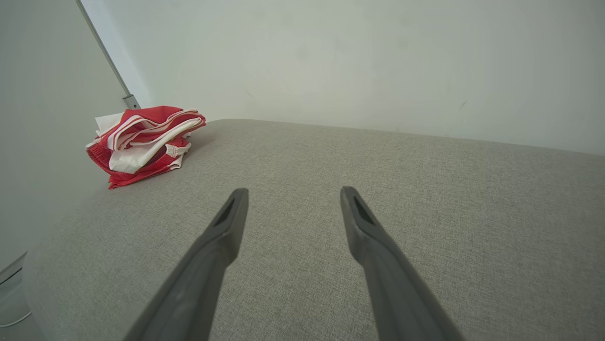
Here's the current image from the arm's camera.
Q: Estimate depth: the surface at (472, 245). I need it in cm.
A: Roughly 20 centimetres from the viewpoint.
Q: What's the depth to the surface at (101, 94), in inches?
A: 33 inches.
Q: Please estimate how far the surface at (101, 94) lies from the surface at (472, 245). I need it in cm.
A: The distance is about 117 centimetres.
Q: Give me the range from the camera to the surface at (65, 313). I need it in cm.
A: The depth is 24 centimetres.
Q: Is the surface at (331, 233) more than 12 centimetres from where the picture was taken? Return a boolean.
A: True
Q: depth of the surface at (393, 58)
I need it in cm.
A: That's 46 centimetres.
